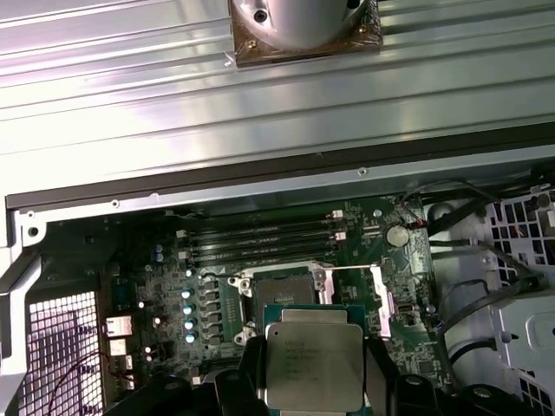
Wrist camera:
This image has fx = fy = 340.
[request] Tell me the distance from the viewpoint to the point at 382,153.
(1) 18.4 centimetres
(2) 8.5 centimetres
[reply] (1) 18.4 centimetres
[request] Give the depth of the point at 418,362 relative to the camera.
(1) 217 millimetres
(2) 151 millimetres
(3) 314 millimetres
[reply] (3) 314 millimetres
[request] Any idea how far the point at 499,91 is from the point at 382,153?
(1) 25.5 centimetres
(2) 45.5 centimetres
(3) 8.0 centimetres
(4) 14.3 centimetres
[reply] (1) 25.5 centimetres
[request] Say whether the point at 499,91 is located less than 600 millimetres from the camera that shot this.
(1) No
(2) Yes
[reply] (2) Yes
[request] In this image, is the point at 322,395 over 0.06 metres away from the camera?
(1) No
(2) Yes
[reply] (2) Yes
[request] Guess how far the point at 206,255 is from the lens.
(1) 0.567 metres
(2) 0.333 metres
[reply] (2) 0.333 metres
